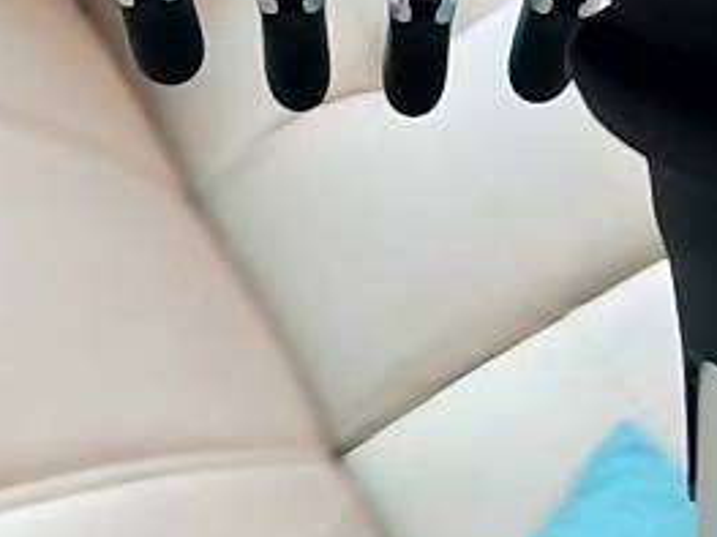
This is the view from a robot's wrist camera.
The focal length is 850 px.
Input: Is the spot at <393, 31> or the spot at <456, 448> the nearer one?
Output: The spot at <393, 31>
Input: Can you tell how far the spot at <358, 472> is from the camera? Use m. A rough figure will do.
Output: 0.45 meters
Input: which one is more distant the spot at <622, 391> or the spot at <443, 145>
Output: The spot at <443, 145>
Input: Tell me the distance from the viewpoint to the spot at <263, 211>. Use m. A rough figure will do.
Output: 0.56 meters
